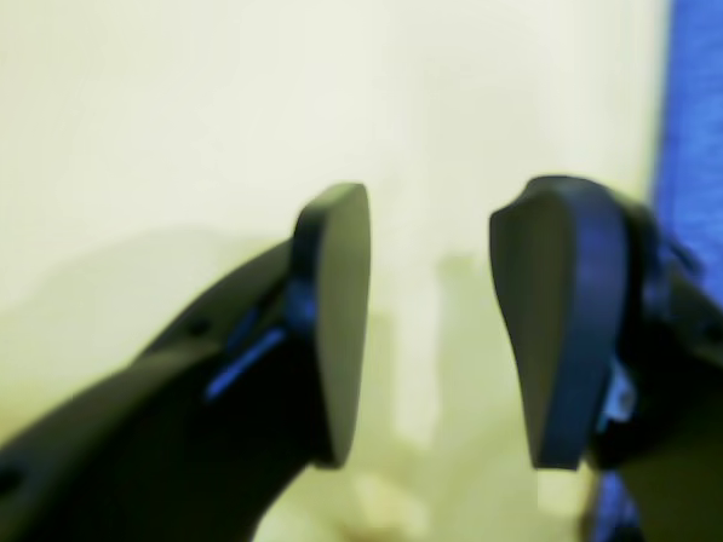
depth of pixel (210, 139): 17.2 cm
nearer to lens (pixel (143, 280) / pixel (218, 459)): Pixel (218, 459)
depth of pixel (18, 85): 16.1 cm
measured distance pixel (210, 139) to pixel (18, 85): 4.1 cm
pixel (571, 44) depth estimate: 19.5 cm
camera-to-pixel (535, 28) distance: 19.2 cm
